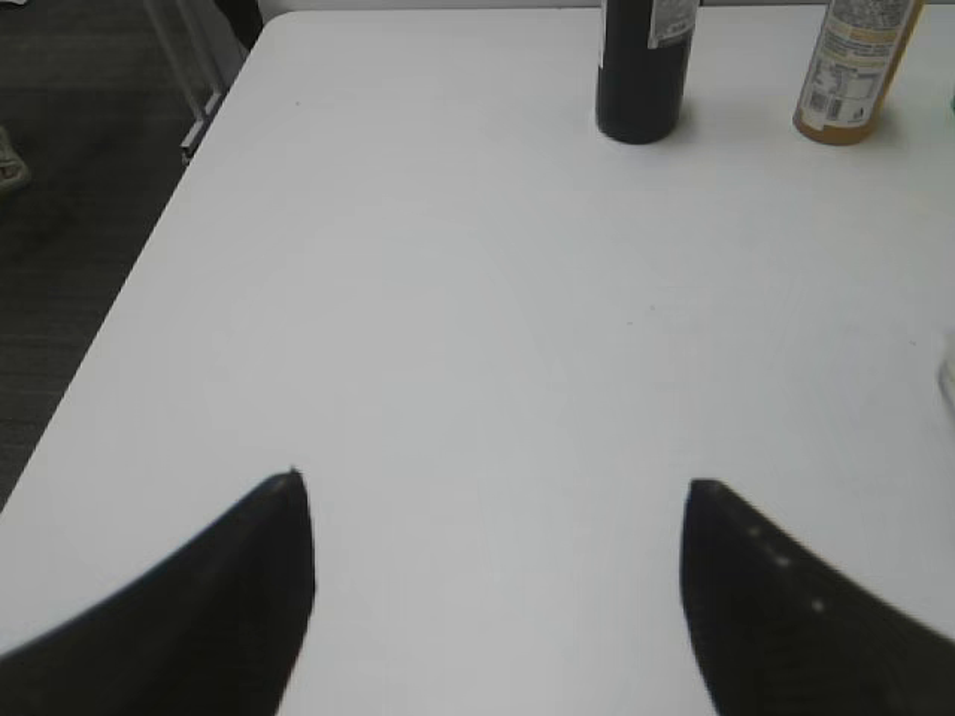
Query: If a spotlight crossed the photo starting at the left edge, would it light the label seen at 667,33 before or after lighting the centre?
Result: After.
Query: An instruction says 'move ___ from the label seen at 667,33 to reach the bottle seen at 863,36' in the camera's view. Which word would make it wrong, right or left?
Result: Left.
Query: Splitting the photo down the middle, which half would be wrong to throw away if the bottle seen at 863,36 is needed, right or left?
Result: Right.
